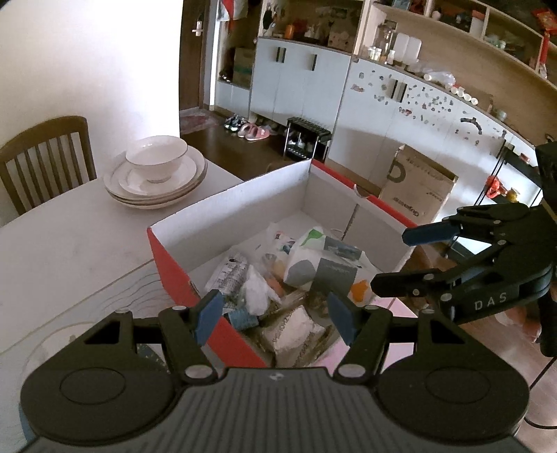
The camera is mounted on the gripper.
In this image, the depth of the cardboard carton near (414, 188) is roughly 152 cm.
The distance between the lens and the spot at pixel (127, 94) is 91 cm.
The spot at pixel (380, 124) is at a depth of 164 cm.
In camera coordinates, the spot at pixel (367, 163) has a depth of 186 cm.
The estimated depth of the spot at pixel (241, 311) from the camera is 29 cm.
Measured from the camera, the spot at pixel (244, 27) is 209 cm away.
Relative to the camera, the spot at pixel (342, 251) sits at a depth of 29 cm.
